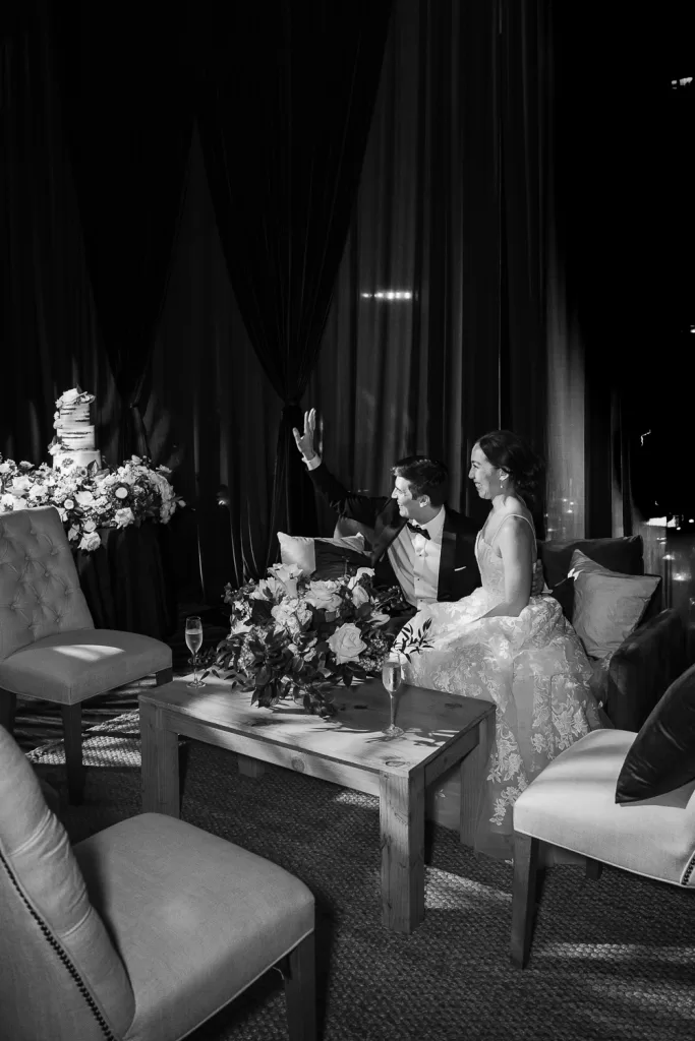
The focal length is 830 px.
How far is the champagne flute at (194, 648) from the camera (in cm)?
266.8
